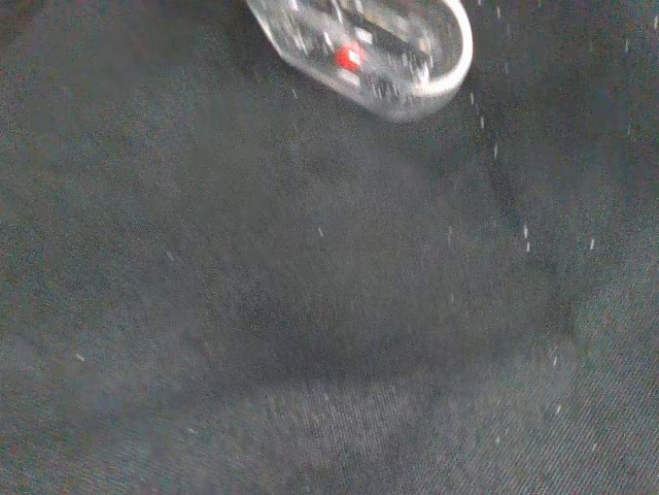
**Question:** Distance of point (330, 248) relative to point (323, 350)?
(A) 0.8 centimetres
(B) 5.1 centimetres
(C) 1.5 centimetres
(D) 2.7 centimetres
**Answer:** D

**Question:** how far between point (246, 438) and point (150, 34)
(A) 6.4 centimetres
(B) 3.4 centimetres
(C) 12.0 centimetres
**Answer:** C

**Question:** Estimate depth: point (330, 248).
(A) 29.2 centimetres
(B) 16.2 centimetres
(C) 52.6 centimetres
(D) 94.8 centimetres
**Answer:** B

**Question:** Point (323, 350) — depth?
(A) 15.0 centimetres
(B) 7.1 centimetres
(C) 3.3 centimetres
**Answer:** A

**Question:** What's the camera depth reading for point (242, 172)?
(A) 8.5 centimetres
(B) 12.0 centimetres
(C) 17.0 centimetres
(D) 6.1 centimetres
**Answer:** C

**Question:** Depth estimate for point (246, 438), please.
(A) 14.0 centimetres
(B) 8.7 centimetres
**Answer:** A

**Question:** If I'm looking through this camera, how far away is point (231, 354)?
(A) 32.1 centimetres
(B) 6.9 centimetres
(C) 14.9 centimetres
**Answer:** C

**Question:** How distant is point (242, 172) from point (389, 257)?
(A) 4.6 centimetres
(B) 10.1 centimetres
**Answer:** A

